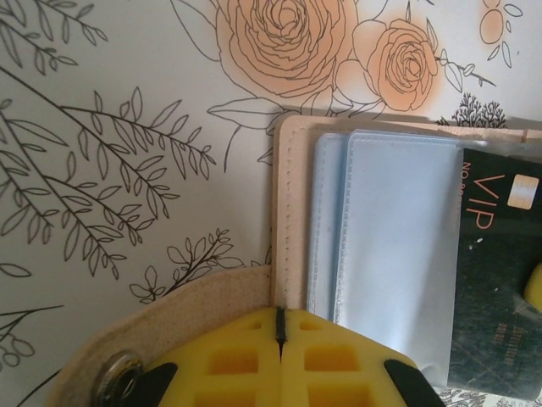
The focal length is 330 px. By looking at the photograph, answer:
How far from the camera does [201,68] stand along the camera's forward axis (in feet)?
0.248

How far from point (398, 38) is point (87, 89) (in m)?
0.086

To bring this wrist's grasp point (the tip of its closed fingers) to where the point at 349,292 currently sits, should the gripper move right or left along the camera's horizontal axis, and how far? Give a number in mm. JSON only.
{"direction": "right", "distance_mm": 21}

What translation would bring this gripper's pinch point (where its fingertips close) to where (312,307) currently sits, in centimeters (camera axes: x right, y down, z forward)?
(1.0, -0.4, 0.4)

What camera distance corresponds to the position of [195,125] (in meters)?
0.077

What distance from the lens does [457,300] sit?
11.7 cm

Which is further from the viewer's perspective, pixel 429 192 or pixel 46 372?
pixel 429 192

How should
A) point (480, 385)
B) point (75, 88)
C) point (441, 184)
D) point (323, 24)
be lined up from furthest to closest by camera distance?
point (480, 385) > point (441, 184) > point (323, 24) > point (75, 88)

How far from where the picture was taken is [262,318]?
0.083 metres

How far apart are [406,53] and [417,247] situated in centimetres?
6.1

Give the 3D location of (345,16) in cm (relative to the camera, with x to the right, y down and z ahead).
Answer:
(2.0, -5.1, 8.9)

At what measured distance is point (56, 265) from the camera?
0.230ft

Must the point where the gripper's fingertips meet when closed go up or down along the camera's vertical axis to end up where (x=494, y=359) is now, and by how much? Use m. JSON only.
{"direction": "down", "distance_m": 0.025}

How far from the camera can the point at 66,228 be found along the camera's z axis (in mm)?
70

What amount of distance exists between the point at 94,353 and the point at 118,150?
0.047 m

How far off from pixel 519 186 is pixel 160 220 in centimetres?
11.7

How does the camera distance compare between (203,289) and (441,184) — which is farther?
(441,184)

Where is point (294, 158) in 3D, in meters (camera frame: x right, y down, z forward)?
(0.005, -0.012, 0.089)

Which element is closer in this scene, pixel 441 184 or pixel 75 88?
pixel 75 88

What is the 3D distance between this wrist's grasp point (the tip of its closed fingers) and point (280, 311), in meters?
0.011

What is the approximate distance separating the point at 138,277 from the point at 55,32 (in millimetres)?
54

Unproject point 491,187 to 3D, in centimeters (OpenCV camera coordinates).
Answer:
(7.4, -0.6, 11.2)

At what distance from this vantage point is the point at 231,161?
0.083 meters

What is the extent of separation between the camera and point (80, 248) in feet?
0.235

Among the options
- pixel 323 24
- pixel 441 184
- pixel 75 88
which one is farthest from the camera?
pixel 441 184

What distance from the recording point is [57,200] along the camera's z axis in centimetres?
6.8

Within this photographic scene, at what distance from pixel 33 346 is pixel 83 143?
0.045 m
